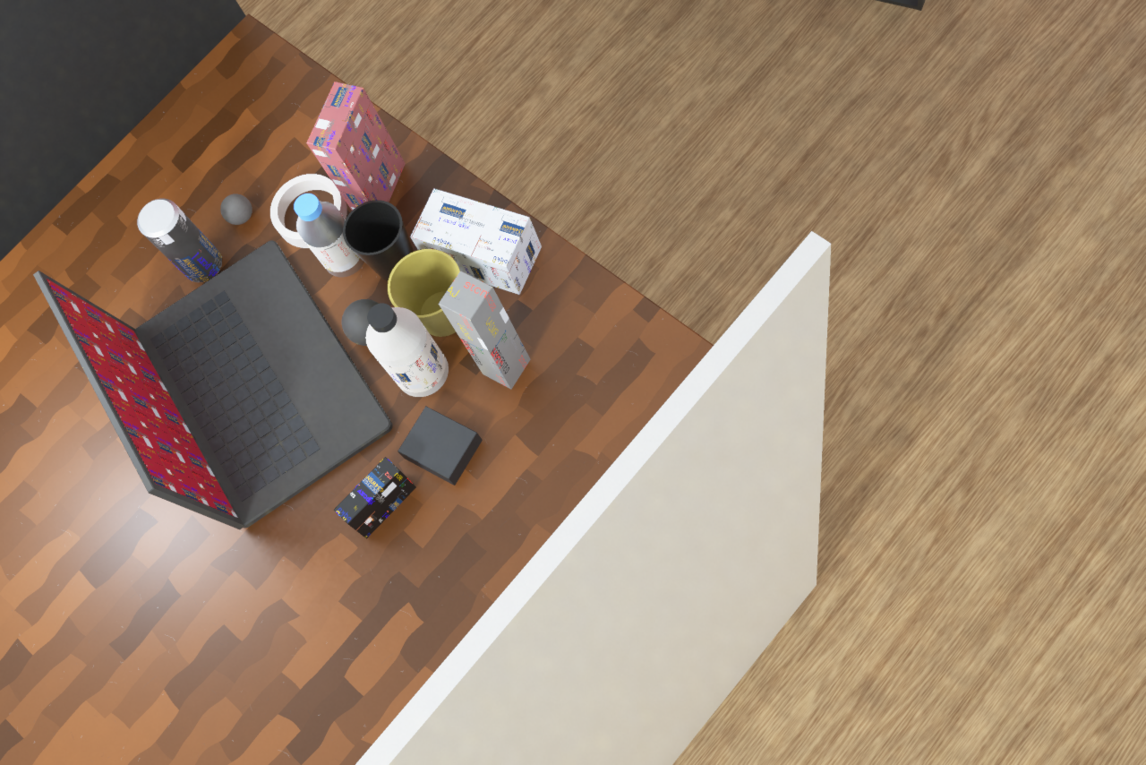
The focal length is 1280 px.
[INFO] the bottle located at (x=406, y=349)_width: 0.06 m.
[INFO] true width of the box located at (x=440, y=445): 0.08 m.
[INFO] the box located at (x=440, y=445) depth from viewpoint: 1.48 m.
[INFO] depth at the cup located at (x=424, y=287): 1.57 m.
